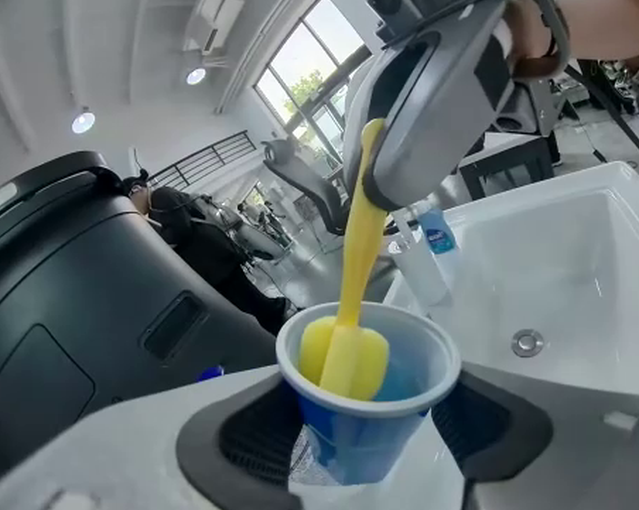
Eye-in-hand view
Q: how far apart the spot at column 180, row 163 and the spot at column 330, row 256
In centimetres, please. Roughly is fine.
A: 483
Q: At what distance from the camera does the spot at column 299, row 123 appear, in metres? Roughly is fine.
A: 5.17
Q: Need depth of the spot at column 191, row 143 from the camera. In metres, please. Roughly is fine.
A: 4.84
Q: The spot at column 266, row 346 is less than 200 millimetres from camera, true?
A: no
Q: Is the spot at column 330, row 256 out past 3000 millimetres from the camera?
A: no
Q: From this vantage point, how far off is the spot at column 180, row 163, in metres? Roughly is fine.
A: 4.76
